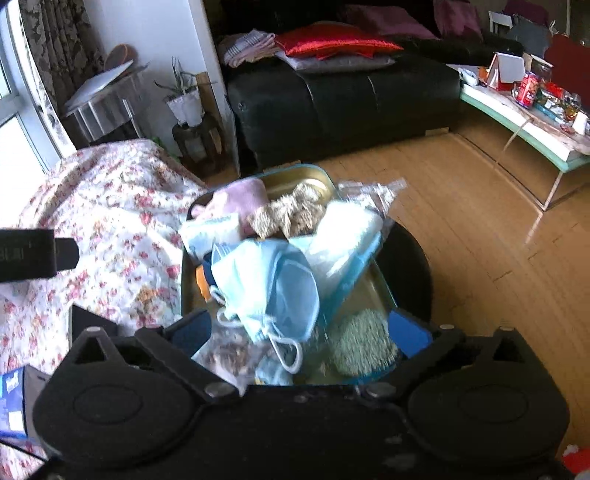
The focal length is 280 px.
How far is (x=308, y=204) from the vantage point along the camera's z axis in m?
0.322

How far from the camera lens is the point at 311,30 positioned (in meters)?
0.817

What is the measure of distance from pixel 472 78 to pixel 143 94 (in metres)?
1.353

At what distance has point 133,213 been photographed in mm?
367

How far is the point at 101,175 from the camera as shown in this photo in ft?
1.706

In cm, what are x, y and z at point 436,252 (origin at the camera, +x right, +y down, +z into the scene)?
(38.4, 2.7, 71.4)

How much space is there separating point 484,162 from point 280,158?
853 millimetres

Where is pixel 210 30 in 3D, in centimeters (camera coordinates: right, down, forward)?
(-35.9, -84.0, 80.3)

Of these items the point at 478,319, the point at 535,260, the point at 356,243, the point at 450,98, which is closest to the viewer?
the point at 356,243

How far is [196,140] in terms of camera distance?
1.021m

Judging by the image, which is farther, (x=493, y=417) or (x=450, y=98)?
(x=450, y=98)

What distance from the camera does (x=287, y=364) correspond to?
0.171 metres

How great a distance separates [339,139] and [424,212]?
1.370 ft

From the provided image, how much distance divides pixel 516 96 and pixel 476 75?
1.007ft

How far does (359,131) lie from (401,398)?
1.041m

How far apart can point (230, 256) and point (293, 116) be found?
29.99 inches

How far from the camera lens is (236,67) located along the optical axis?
98.5cm

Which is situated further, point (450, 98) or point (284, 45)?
point (450, 98)

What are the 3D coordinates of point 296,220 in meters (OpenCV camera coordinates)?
(-0.005, -0.026, 0.317)

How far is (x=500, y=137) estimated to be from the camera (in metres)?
1.042

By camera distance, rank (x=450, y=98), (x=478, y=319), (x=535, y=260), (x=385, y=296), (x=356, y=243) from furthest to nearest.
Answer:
1. (x=450, y=98)
2. (x=535, y=260)
3. (x=478, y=319)
4. (x=385, y=296)
5. (x=356, y=243)

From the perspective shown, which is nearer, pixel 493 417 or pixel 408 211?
pixel 493 417

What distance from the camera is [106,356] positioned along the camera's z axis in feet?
0.210
